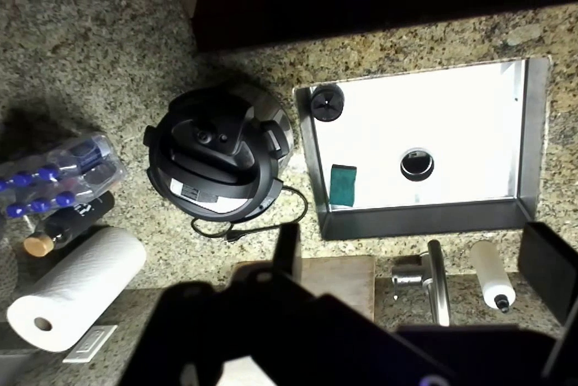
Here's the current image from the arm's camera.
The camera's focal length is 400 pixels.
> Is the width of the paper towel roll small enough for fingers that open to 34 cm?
yep
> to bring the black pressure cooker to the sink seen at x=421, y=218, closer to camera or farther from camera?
farther
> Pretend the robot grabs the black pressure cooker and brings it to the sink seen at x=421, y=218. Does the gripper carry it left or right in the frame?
right
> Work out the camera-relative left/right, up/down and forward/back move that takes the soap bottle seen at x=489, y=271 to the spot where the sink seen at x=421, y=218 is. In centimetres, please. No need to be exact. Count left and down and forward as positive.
[12, -11, 17]
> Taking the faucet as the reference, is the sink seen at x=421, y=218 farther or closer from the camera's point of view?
farther
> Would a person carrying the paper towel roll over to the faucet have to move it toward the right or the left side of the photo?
right
